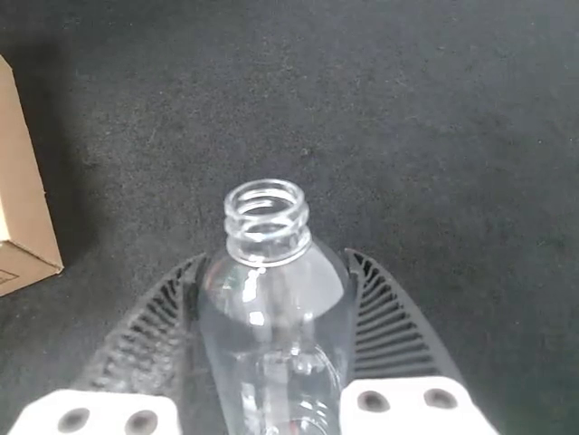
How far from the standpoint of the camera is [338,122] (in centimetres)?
26.2

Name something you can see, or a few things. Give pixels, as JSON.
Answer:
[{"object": "uncapped bottle", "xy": [264, 218]}]

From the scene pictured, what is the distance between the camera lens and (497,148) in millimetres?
251

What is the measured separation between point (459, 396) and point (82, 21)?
338 mm

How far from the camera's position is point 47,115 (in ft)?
0.890

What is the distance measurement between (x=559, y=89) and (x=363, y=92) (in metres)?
0.126

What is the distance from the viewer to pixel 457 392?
0.255 ft

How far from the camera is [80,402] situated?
3.05 inches

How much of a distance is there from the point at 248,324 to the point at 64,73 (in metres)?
0.255

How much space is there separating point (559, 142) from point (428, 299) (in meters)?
0.131

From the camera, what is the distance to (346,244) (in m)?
0.231

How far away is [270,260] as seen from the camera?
115mm

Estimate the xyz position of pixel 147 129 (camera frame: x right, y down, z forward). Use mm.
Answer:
(-88, -55, 265)

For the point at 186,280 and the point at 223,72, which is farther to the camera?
the point at 223,72

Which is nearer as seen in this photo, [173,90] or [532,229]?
[532,229]

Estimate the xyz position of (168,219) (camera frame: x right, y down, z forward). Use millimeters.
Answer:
(-68, 3, 240)

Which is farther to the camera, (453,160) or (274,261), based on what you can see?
(453,160)

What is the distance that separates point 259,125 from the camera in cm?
26.3
